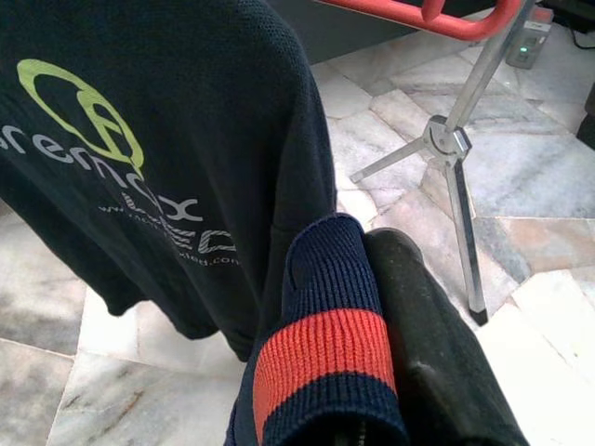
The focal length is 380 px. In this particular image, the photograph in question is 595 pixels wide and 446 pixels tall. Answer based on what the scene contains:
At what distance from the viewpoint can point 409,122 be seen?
3.581 ft

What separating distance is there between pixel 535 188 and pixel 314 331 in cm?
107.2

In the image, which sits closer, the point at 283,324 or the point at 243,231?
the point at 283,324

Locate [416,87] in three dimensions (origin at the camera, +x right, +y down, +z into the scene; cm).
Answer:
(37.0, -41.5, 117.9)

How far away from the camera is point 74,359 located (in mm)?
737

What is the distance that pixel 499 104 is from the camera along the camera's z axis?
1124 millimetres

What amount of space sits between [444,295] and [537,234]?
37.67 inches

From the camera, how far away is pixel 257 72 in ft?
0.38

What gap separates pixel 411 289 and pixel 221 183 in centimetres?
10.8

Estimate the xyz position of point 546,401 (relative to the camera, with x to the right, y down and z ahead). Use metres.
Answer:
(0.447, 0.327, 0.680)

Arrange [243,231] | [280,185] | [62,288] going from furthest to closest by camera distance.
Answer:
[62,288], [243,231], [280,185]

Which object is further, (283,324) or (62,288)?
(62,288)

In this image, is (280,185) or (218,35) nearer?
(218,35)

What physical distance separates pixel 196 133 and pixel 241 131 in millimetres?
22

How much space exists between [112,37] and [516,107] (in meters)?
1.25

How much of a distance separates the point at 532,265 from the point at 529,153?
0.35 meters

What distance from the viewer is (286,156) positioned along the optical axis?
0.418ft

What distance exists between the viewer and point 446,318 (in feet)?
0.21

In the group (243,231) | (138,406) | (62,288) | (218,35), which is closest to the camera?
(218,35)

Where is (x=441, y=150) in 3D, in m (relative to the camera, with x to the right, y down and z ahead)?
(0.232, -0.112, 0.609)

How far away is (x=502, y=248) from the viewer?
85.3cm

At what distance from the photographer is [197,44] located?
0.371 feet

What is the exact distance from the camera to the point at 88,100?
17.0cm
